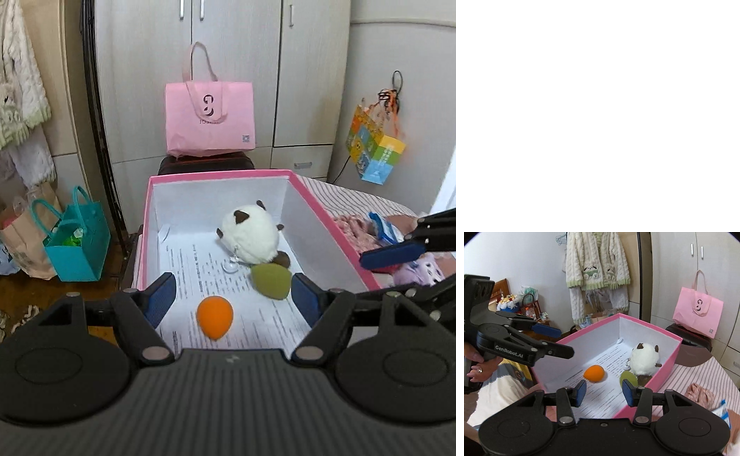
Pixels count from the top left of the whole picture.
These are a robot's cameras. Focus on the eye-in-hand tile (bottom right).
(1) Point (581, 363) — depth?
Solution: Roughly 0.359 meters.
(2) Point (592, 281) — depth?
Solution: Roughly 0.888 meters.
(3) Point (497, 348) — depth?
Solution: Roughly 0.103 meters.
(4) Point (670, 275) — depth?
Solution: Roughly 0.705 meters.
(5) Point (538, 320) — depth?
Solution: Roughly 1.117 meters.
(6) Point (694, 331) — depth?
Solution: Roughly 0.693 meters.
